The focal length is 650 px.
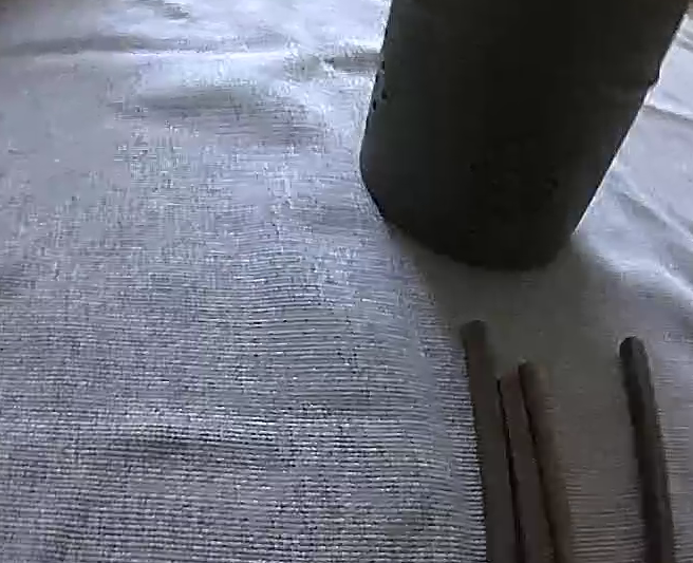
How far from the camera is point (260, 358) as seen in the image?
0.16 meters

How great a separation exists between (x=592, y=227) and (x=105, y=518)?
0.620 feet

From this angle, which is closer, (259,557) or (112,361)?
(259,557)

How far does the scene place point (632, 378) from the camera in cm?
17.8

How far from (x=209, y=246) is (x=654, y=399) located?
0.446 feet

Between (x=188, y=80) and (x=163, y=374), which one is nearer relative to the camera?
(x=163, y=374)

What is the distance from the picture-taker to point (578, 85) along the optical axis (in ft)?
0.49

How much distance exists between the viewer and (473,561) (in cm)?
13.3

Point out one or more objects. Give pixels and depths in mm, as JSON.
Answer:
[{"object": "black utensil holder", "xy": [512, 92], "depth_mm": 156}, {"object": "grey tablecloth", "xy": [111, 367], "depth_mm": 147}]

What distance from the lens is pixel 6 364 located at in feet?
0.46

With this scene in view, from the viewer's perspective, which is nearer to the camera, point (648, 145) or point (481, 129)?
point (481, 129)

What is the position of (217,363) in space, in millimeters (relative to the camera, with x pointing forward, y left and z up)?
(154, 31, -20)

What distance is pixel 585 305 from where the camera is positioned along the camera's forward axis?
0.20 meters

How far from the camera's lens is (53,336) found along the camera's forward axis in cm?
14.9

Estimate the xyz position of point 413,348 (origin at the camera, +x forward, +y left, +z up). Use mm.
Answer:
(169, -18, -17)

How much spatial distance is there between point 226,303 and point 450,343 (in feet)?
0.20

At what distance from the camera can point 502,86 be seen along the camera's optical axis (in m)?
0.16
